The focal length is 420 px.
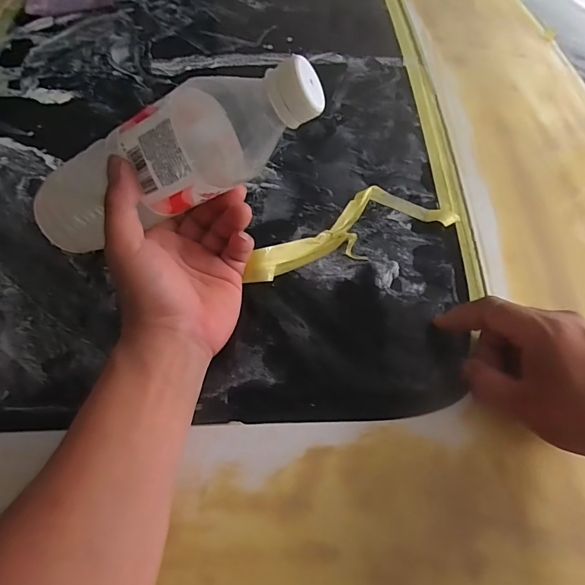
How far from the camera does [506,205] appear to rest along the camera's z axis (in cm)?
38.0

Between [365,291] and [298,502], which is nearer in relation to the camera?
[298,502]

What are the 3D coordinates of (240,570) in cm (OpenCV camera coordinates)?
(-3.0, 16.0, 24.0)

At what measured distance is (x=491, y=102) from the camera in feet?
1.52

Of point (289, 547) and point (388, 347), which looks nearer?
point (289, 547)

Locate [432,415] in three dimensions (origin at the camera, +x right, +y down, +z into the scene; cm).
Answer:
(9.6, 8.4, 28.4)

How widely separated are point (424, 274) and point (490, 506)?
0.550 ft

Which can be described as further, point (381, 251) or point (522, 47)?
point (522, 47)

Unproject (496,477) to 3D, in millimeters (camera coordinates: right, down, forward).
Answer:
(129, 117, 263)

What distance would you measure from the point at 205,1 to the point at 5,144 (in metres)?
0.33

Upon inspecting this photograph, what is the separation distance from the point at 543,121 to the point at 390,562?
0.46 meters

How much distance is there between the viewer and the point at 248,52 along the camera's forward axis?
49.7 cm

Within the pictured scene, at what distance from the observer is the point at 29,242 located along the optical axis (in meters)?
0.35

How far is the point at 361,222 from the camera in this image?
36.1 centimetres

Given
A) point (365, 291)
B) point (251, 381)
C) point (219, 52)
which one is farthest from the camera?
point (219, 52)

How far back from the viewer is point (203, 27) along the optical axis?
20.75 inches

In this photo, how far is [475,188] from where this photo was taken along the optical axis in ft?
1.27

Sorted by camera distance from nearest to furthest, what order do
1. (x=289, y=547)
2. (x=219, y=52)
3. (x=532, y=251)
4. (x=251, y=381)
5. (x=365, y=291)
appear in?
(x=289, y=547) → (x=251, y=381) → (x=365, y=291) → (x=532, y=251) → (x=219, y=52)

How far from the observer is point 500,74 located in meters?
0.50

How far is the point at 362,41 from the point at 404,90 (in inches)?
4.23

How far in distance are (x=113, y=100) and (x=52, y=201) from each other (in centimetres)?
23.0

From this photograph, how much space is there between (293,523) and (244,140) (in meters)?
0.25

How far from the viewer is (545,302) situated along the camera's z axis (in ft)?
1.09
